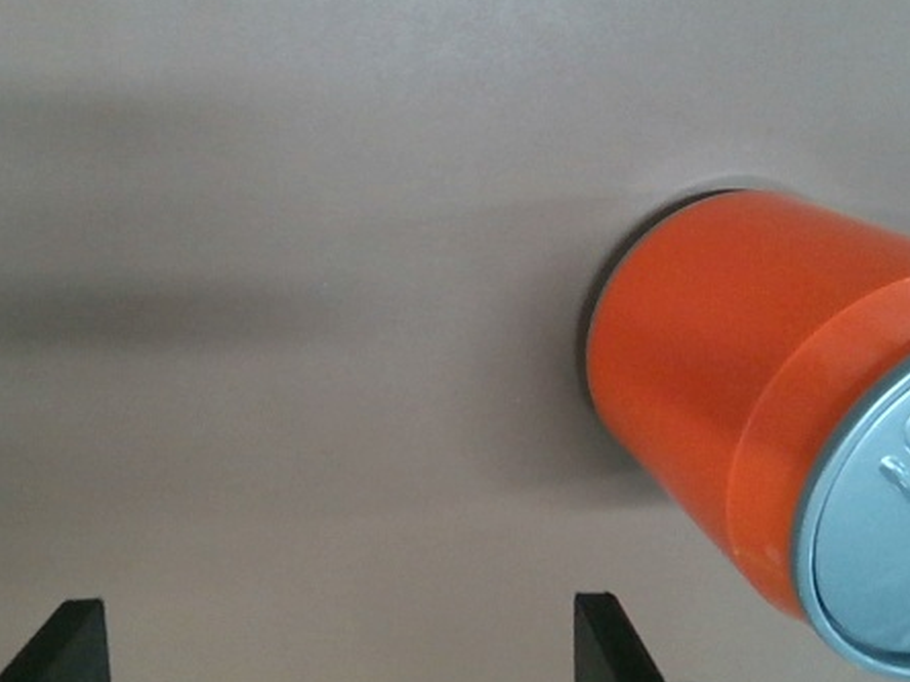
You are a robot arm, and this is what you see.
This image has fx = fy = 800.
In the end effector's frame, what displacement reaches the can at pixel column 800, row 420?
Options: 17.0 cm to the left, 0.3 cm up and 14.3 cm forward | 17.0 cm to the right, 0.3 cm up and 14.3 cm forward
Answer: 17.0 cm to the right, 0.3 cm up and 14.3 cm forward
